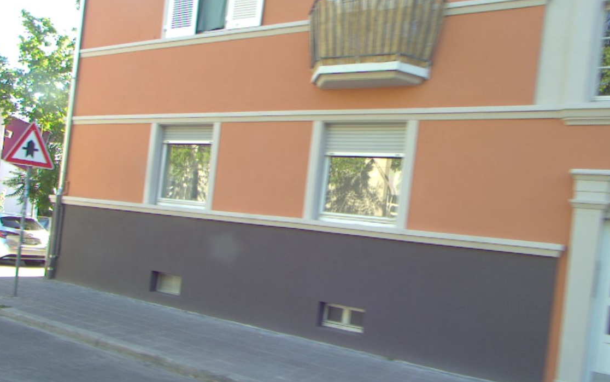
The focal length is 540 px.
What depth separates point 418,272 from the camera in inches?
300

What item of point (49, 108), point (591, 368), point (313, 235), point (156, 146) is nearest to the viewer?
point (591, 368)

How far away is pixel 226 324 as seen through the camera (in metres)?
8.86

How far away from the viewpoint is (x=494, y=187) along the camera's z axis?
287 inches

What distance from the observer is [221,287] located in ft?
30.4

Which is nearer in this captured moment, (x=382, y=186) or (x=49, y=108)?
(x=382, y=186)

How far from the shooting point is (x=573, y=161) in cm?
691

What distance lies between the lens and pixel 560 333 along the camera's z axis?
6.70 meters

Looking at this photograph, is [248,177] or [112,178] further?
[112,178]

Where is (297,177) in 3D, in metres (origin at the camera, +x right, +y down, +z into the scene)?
(-0.13, -0.20, 8.85)

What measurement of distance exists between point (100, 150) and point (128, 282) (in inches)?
110

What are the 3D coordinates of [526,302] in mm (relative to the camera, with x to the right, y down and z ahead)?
(2827, 1370, 6867)

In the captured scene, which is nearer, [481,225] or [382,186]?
[481,225]

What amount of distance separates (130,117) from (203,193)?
6.87 ft

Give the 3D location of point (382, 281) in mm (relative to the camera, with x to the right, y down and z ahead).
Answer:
(1132, 1267, 7855)

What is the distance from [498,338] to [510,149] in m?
2.39

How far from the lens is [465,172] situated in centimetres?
756

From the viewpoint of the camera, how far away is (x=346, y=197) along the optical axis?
10510 millimetres

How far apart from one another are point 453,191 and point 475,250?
0.85 metres

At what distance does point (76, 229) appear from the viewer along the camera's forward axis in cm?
1136

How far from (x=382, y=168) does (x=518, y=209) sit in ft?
18.9

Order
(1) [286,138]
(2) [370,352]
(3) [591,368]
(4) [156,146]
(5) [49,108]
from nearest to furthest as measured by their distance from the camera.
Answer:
1. (3) [591,368]
2. (2) [370,352]
3. (1) [286,138]
4. (4) [156,146]
5. (5) [49,108]

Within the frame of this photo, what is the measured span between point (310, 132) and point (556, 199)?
3.78 m
